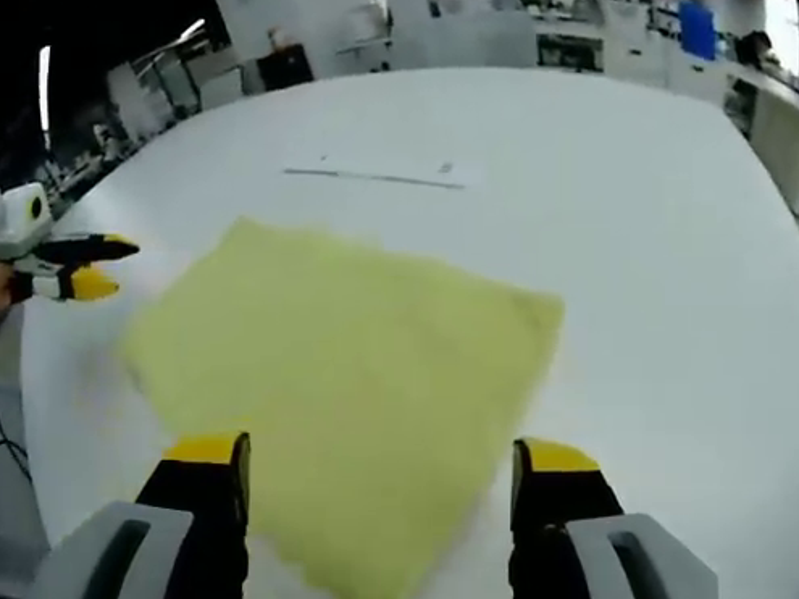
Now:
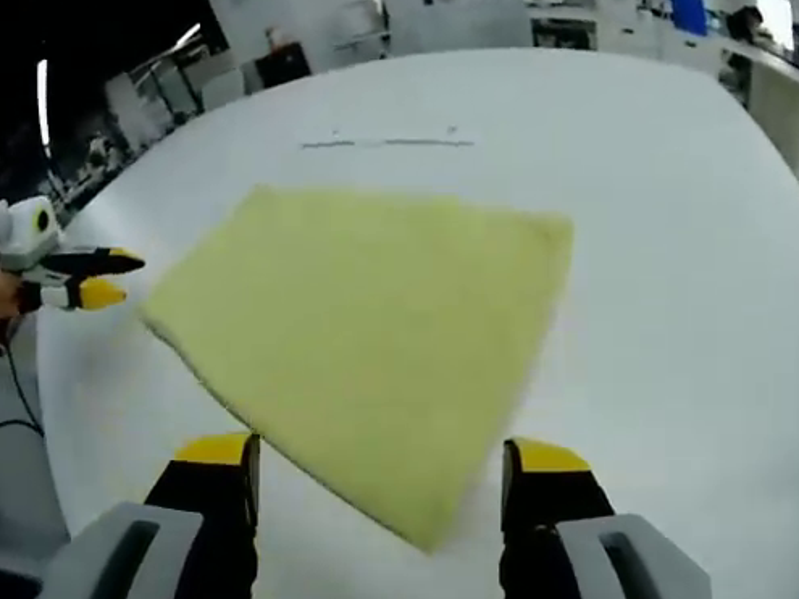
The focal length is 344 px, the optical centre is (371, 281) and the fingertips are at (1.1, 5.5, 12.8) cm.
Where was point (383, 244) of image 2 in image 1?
[361, 309]
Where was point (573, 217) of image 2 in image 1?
[564, 292]
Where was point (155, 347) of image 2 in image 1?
[135, 388]
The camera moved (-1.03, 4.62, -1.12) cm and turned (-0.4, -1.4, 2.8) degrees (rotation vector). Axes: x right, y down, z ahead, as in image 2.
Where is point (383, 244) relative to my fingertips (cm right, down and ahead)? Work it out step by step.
In image 1: (361, 309)
Lens distortion: small
Without the rotation = (361, 309) rotated by (0.4, 1.4, -2.8) degrees = (371, 307)
Disparity in y = 307 - 244 = 63 px
Pixels from centre = 307 - 281 = 26 px
Depth = (focal length * move down - pixels from centre * move ahead) / disparity = (344 * 4.62 - 26 * (-1.12)) / 63 = (1589.28 - (-29.12)) / 63 = 1618.4 / 63 = 25.7 cm
Right of the camera = (x - centre x) * depth / focal length = (383 - 371) * 25.7 / 344 = 0.9 cm
Down from the camera = (y - centre y) * depth / focal length = (244 - 281) * 25.7 / 344 = -2.8 cm
Offset = (right, down, depth) - fingertips = (0.9, -2.8, 25.7) - (1.1, 5.5, 12.8) = (-0.2, -8.3, 12.9) cm
If I closed now, would that point be between the fingertips? no
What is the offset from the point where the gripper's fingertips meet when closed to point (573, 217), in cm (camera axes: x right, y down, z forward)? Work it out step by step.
In image 1: (564, 292)
Lens distortion: too large to triangulate
Depth ≈ 22.2 cm
Right of the camera ≈ 15.1 cm
Down from the camera ≈ -4.8 cm
Offset = (right, down, depth) - fingertips = (15.1, -4.8, 22.2) - (1.1, 5.5, 12.8) = (14.0, -10.3, 9.4) cm
If I closed now, would that point be between the fingertips? no
